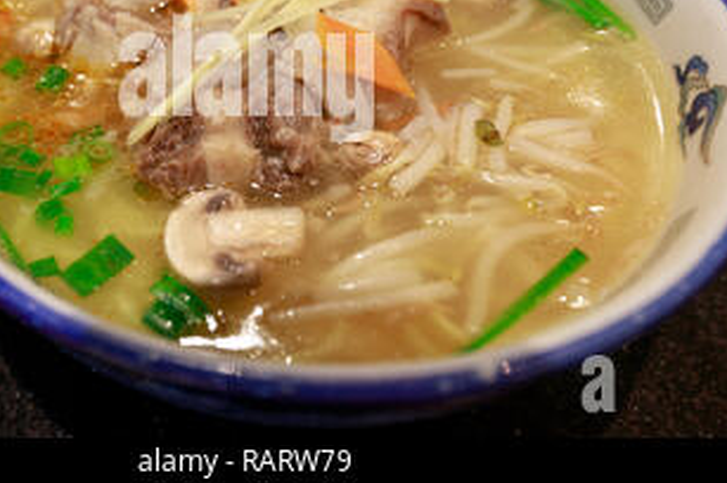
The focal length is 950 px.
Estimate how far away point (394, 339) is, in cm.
18.7
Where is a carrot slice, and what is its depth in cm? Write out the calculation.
Location: (380, 55)
Edge pixels: (318, 20), (415, 95)
Span in pixels = sqrt((415 - 318)^2 + (95 - 20)^2) = 123 px
Real span ≈ 2.9 cm
Distance = focal length * real span / span in pixels = 950 * 2.9 / 123 = 22.4 cm
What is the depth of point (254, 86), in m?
0.22
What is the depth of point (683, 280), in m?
0.16
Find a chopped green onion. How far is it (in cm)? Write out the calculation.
Location: (529, 299)
Edge pixels: (462, 351), (583, 254)
Span in pixels = sqrt((583 - 462)^2 + (351 - 254)^2) = 155 px
Real span ≈ 3.1 cm
Distance = focal length * real span / span in pixels = 950 * 3.1 / 155 = 19.0 cm
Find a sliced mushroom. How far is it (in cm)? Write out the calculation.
Location: (228, 237)
Edge pixels: (166, 242), (304, 230)
Span in pixels = sqrt((304 - 166)^2 + (242 - 230)^2) = 139 px
Real span ≈ 2.9 cm
Distance = focal length * real span / span in pixels = 950 * 2.9 / 139 = 19.8 cm
